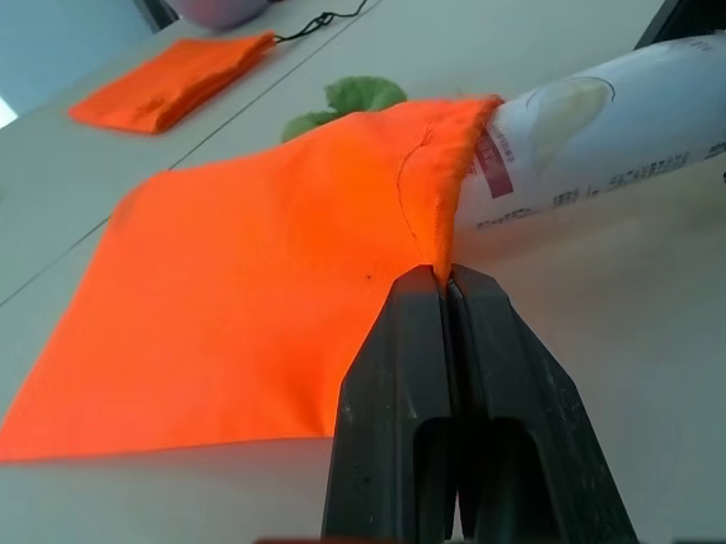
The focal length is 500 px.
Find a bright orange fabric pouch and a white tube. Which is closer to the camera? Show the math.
Bright orange fabric pouch: pixel (151, 98), depth ≈ 42.5 cm
White tube: pixel (663, 108), depth ≈ 14.0 cm
Depths: 14.0 < 42.5
Closer: white tube
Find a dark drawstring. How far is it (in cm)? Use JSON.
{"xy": [326, 17], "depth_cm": 46.5}
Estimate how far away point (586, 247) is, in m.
0.168
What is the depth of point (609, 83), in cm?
14.5
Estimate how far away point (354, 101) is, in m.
0.264
